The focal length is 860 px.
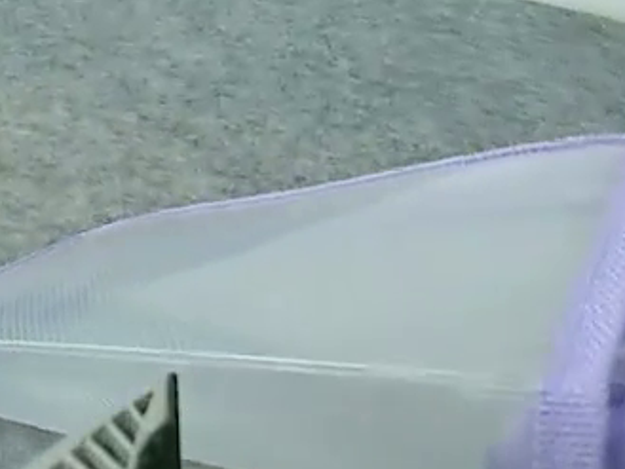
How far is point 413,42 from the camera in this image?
498 mm

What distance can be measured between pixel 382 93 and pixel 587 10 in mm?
173

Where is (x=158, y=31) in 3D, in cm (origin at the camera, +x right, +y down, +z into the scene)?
(-8.1, -10.7, 45.3)

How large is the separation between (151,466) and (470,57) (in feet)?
1.40

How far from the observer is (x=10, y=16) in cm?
43.0

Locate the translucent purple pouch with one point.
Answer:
[289,308]

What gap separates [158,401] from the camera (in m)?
0.12

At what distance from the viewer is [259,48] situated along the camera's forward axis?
464 millimetres

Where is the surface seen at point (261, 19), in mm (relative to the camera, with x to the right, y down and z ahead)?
(-28, -117, 477)

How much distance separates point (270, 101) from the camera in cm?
44.3

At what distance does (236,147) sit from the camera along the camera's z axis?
1.369 feet

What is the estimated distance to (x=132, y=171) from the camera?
1.283 feet

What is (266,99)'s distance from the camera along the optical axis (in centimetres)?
44.2

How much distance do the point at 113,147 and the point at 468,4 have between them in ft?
0.81
